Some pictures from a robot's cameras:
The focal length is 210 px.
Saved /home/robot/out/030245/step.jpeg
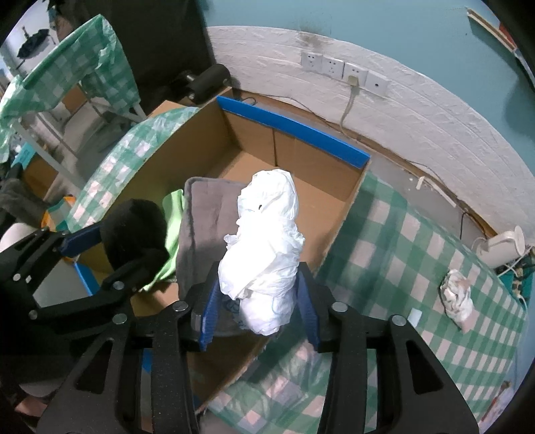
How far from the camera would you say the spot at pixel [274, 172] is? approx. 117 mm
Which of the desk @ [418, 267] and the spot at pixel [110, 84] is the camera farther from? the spot at pixel [110, 84]
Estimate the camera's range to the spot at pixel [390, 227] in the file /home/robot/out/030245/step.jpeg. approx. 250 mm
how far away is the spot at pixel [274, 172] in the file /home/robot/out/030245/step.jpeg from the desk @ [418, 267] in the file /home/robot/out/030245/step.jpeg approx. 269 mm
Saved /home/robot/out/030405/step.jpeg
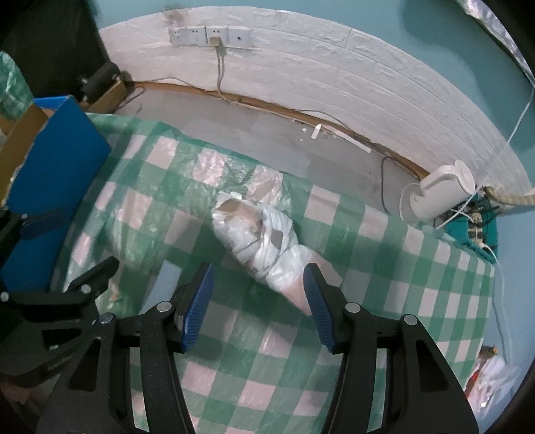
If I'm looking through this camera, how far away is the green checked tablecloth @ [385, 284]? approx. 184 mm
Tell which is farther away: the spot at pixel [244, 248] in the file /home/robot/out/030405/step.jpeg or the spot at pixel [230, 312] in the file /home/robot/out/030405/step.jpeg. the spot at pixel [230, 312] in the file /home/robot/out/030405/step.jpeg
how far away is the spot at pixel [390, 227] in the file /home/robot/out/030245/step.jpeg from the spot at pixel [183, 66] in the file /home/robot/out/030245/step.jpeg approx. 1026 mm
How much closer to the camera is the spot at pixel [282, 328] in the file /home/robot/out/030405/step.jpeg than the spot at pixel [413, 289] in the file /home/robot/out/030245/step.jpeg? 46 mm
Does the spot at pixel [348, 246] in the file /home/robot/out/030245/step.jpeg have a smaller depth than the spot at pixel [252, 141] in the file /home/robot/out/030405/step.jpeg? yes
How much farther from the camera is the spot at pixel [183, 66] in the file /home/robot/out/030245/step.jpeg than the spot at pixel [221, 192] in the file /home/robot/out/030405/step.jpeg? 537 mm
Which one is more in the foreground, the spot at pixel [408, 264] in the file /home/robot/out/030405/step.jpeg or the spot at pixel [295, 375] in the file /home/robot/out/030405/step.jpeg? the spot at pixel [295, 375] in the file /home/robot/out/030405/step.jpeg
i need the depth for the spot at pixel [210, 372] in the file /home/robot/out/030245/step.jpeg approx. 198 mm
